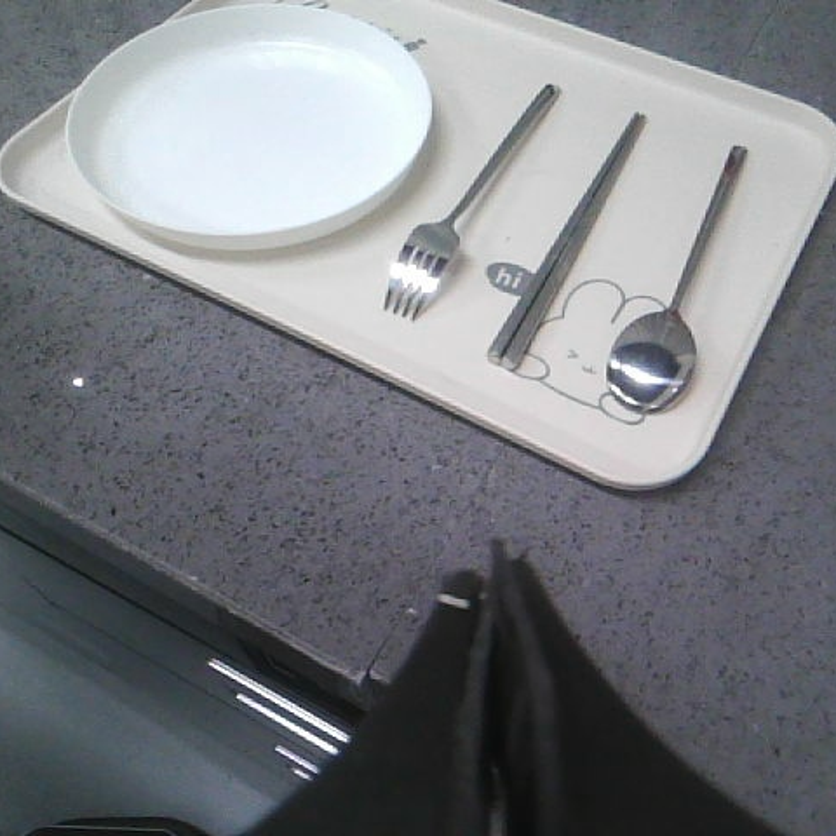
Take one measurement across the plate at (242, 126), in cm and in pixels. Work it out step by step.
Real span ~ 18.3 cm
Opposite edges: (67, 127), (429, 127)
Span in the image = 429 - 67 = 362 px
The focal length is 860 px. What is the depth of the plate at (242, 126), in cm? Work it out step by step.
Depth = focal length * real span / span in the image = 860 * 18.3 / 362 = 43.5 cm
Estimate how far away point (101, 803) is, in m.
1.053
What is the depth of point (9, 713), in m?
1.108
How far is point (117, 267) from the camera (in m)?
0.412
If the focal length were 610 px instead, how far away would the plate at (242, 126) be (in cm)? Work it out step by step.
Depth = focal length * real span / span in the image = 610 * 18.3 / 362 = 30.8 cm
